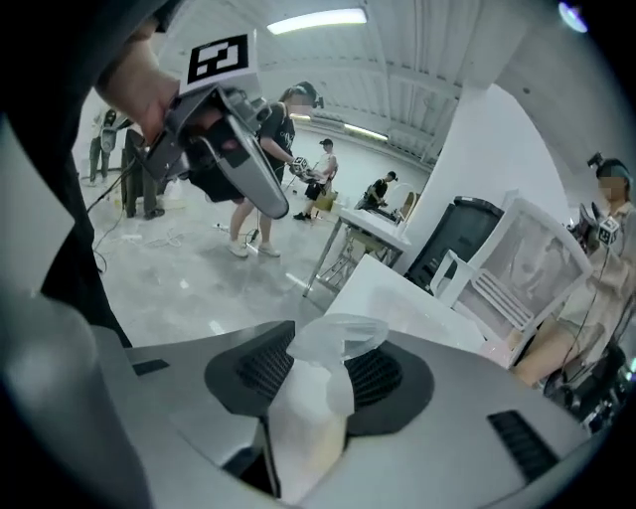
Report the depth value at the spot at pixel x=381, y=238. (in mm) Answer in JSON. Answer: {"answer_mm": 852}
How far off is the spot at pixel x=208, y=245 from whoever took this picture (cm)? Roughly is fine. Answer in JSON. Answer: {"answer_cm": 141}
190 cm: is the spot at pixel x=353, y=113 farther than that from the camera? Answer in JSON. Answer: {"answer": true}
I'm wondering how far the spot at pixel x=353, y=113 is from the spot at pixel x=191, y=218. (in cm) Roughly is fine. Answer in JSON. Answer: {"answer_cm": 423}
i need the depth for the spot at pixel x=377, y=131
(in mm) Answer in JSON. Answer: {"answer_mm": 3115}
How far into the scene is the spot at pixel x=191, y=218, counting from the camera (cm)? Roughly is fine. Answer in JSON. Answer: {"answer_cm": 169}
